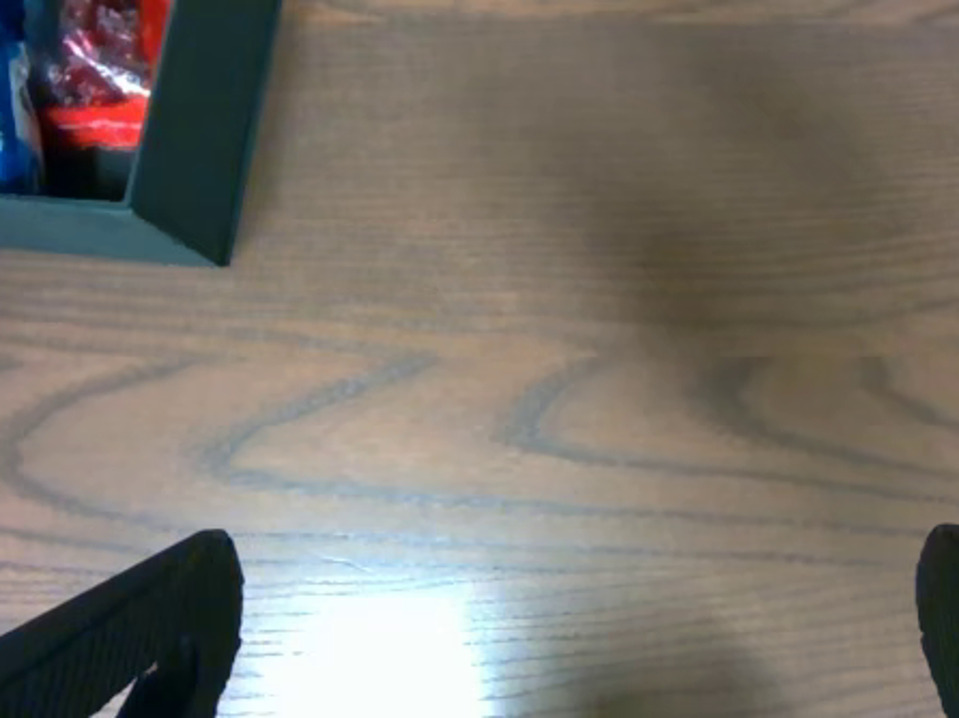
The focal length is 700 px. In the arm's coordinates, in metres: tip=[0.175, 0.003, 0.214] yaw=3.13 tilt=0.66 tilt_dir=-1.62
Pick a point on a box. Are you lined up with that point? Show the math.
Box: at (166, 222)
Spot straight below the gripper: (554, 520)
Offset right in the image ≈ -0.158 m
Offset up in the image ≈ 0.116 m
Image right, in the arm's axes = (cos(yaw), sin(yaw)) = (cos(3.13), sin(3.13)) = (-1.000, 0.012)
Image up, in the arm's axes = (-sin(yaw), cos(yaw)) = (-0.012, -1.000)
Move = offset right * image right + offset up * image up = -0.158 * (-1.000, 0.012) + 0.116 * (-0.012, -1.000) = (0.157, -0.118) m
Target = tip + move = (0.175, 0.003) + (0.157, -0.118) = (0.332, -0.115) m
Distance to move = sqrt(0.157^2 + (-0.118)^2) = 0.196 m
Lined up (within 0.02 m)? 0.196 >= 0.02, so no
